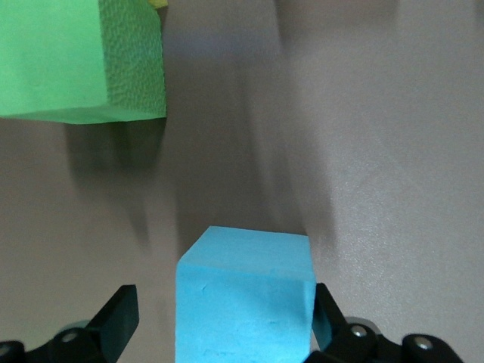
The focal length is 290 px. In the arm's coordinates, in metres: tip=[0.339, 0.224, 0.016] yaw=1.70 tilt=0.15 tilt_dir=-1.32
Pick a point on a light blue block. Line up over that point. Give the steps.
Light blue block: pixel (246, 283)
Going straight down, the gripper lands at: (224, 289)
Gap right in the image ≈ 0.017 m
Gap up in the image ≈ 0.021 m
Image right, in the arm's axes = (cos(yaw), sin(yaw)) = (cos(1.70), sin(1.70)) = (-0.129, 0.992)
Image up, in the arm's axes = (-sin(yaw), cos(yaw)) = (-0.992, -0.129)
Move = gap right × image right + gap up × image up = 0.017 × (-0.129, 0.992) + 0.021 × (-0.992, -0.129) = (-0.023, 0.014) m
Goal = tip + move = (0.339, 0.224) + (-0.023, 0.014) = (0.316, 0.238) m
Distance to move = √((-0.023)² + 0.014²) = 0.027 m
Lined up before moving (within 0.02 m)? 0.027 ≥ 0.02, so no
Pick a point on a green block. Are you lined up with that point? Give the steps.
Green block: pixel (81, 62)
Going straight down, the gripper lands at: (224, 289)
Gap right in the image ≈ -0.050 m
Gap up in the image ≈ 0.115 m
Image right, in the arm's axes = (cos(yaw), sin(yaw)) = (cos(1.70), sin(1.70)) = (-0.129, 0.992)
Image up, in the arm's axes = (-sin(yaw), cos(yaw)) = (-0.992, -0.129)
Move = gap right × image right + gap up × image up = -0.050 × (-0.129, 0.992) + 0.115 × (-0.992, -0.129) = (-0.108, -0.064) m
Goal = tip + move = (0.339, 0.224) + (-0.108, -0.064) = (0.231, 0.160) m
Distance to move = √((-0.108)² + (-0.064)²) = 0.126 m
Lined up (within 0.02 m)? 0.126 ≥ 0.02, so no
